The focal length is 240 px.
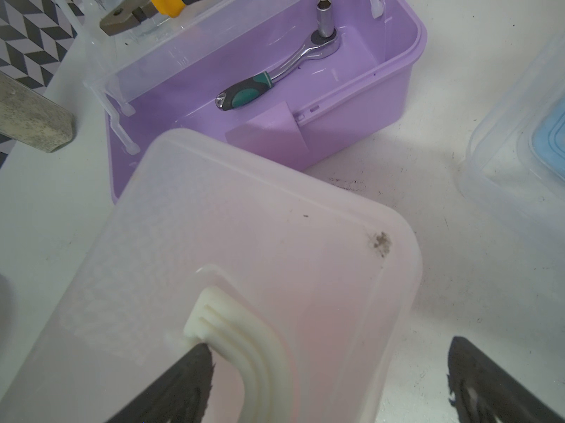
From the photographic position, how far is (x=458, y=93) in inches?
8.78

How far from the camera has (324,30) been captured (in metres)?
0.262

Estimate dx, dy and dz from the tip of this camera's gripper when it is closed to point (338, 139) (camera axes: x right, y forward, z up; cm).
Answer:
(4.0, 12.7, 11.5)

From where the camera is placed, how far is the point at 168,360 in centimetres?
11.0

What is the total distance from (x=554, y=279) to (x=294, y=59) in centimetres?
31.0

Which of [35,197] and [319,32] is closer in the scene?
[319,32]

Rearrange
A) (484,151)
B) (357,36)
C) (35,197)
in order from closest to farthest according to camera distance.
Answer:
(484,151), (357,36), (35,197)

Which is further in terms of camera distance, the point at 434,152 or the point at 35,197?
the point at 35,197

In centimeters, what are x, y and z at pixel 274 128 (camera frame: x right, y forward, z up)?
(-0.4, 18.4, 5.9)

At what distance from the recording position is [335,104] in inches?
6.95

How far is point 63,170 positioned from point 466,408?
48.1 centimetres

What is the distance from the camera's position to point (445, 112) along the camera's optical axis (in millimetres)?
221

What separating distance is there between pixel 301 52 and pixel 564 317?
0.330m

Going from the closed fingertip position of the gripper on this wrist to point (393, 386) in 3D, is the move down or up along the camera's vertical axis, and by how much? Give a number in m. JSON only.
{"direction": "down", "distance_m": 0.073}

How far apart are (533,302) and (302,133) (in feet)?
0.704

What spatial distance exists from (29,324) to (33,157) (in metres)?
0.232

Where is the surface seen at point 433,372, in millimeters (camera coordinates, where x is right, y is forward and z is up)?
(114, 168, -114)

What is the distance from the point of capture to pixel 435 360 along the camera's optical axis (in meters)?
0.169

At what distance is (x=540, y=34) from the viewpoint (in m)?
0.218

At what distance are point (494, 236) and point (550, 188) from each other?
61 millimetres

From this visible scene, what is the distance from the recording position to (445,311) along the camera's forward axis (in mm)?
176

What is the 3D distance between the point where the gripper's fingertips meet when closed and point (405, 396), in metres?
0.134

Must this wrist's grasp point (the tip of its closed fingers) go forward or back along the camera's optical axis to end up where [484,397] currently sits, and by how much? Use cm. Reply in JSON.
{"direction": "back", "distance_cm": 2.7}

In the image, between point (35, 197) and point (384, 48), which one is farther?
point (35, 197)

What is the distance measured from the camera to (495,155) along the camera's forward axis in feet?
0.645

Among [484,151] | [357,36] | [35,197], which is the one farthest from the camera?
[35,197]

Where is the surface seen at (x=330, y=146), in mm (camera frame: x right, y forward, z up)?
(47, 223, 58)
